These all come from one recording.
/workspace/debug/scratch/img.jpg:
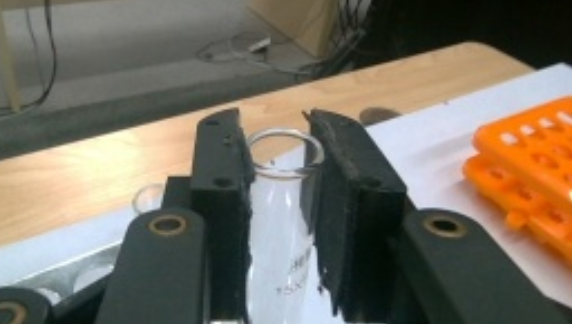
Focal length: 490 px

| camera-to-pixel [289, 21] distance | 203 centimeters |
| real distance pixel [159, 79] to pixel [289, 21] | 64 centimeters |
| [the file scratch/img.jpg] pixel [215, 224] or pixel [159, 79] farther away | pixel [159, 79] |
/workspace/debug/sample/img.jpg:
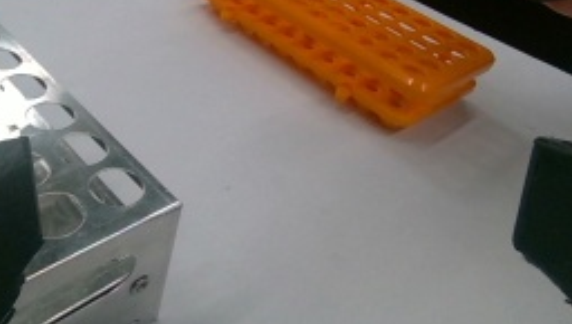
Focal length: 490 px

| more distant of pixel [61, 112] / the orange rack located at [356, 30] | the orange rack located at [356, 30] |
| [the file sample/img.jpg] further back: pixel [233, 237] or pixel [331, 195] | pixel [331, 195] |
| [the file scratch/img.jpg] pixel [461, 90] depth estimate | 53 centimeters |
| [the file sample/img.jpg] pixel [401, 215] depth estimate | 31 centimeters |
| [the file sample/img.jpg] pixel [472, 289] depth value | 28 centimeters |
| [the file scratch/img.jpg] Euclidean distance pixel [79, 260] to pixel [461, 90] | 42 centimeters |
